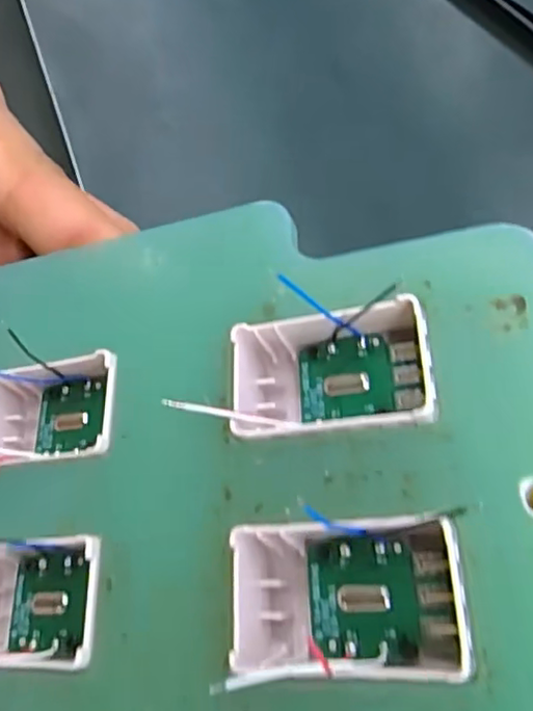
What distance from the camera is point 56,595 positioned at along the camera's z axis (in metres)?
0.116

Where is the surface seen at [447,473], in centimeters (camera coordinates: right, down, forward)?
(2.4, 1.5, 9.1)

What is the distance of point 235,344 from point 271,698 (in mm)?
50

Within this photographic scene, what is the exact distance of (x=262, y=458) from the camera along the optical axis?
101 mm

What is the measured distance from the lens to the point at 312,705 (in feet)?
0.288

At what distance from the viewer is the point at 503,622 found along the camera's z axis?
0.083m

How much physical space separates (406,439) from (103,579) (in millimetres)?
52

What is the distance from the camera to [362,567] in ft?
0.323

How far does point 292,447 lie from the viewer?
100mm

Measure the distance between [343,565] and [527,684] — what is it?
0.090ft

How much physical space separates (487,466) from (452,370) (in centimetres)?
1.4

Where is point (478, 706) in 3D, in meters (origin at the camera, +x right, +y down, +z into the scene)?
(0.025, 0.041, 0.082)

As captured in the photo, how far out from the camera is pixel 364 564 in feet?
0.323

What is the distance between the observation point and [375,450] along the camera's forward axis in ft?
0.313

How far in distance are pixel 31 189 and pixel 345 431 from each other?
8.6 cm

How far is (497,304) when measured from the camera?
0.096m

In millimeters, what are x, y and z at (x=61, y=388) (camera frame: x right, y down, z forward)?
(-41, 6, 129)
